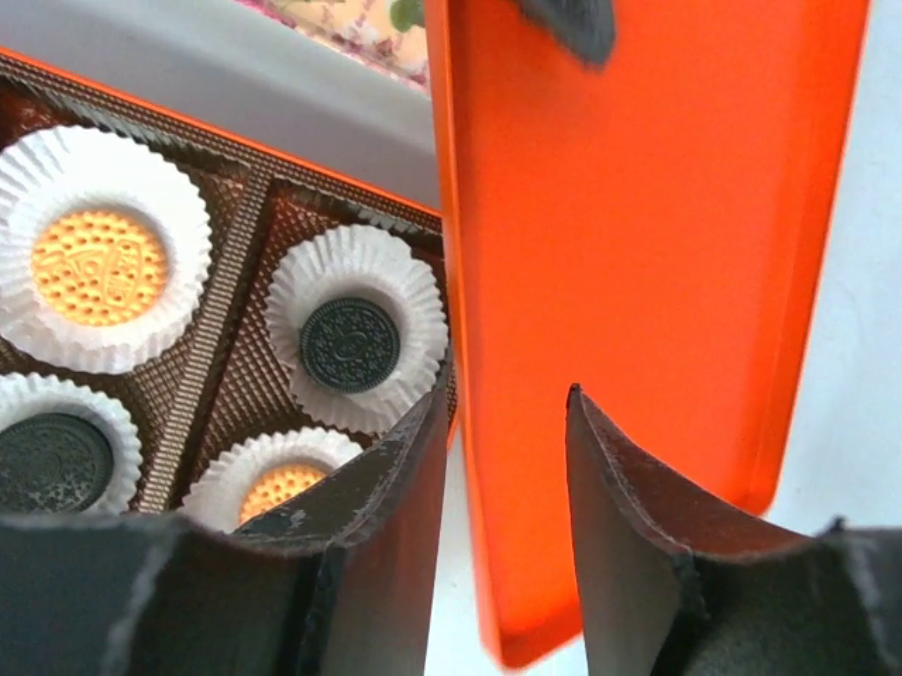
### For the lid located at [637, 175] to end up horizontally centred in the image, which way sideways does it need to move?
Left

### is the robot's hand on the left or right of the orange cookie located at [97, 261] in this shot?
Right

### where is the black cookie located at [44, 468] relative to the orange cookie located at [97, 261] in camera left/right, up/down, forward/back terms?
1.9cm to the left / 8.5cm down / 0.5cm back

